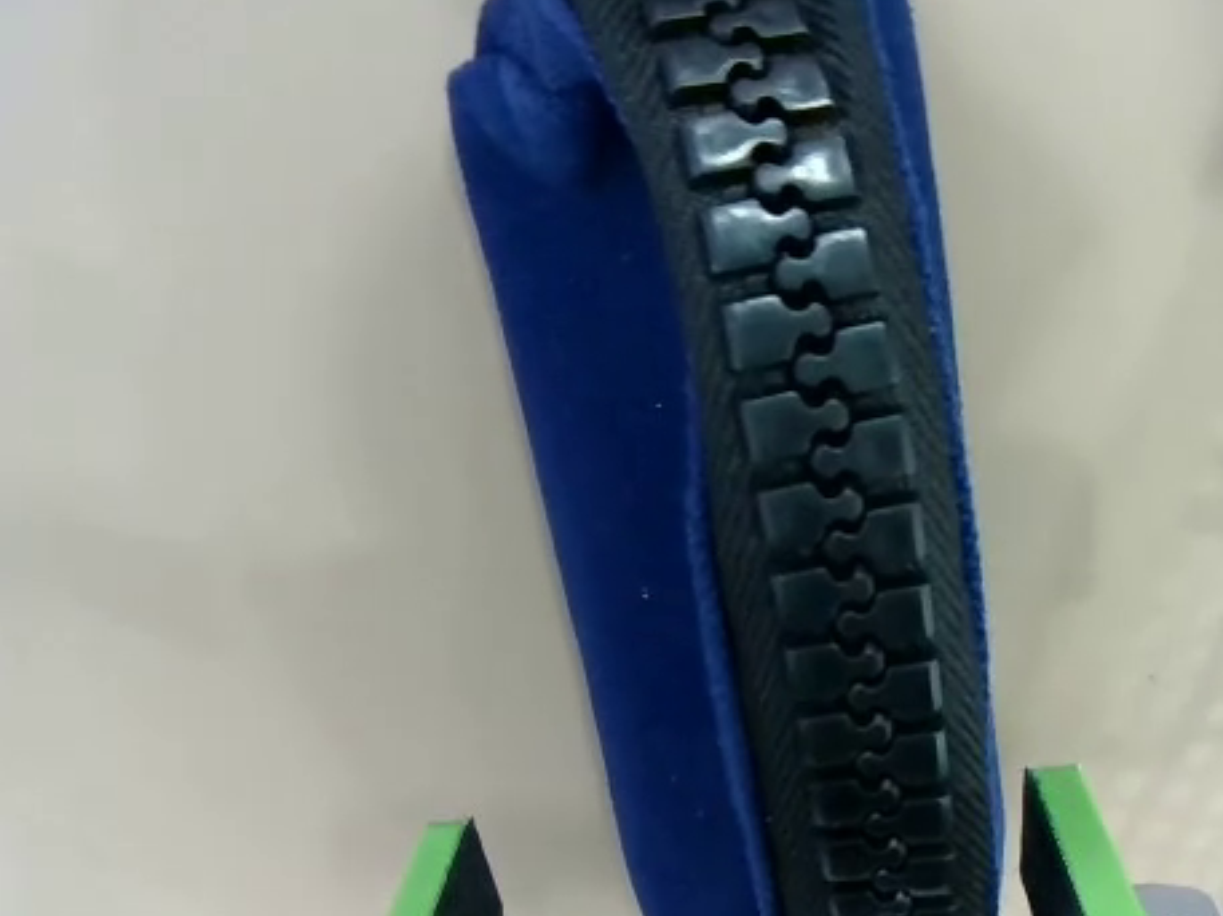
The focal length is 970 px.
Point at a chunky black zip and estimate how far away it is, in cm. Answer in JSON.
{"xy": [718, 9], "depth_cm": 7.5}
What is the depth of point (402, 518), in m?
0.184
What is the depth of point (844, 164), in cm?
7.5
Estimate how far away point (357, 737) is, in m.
0.204
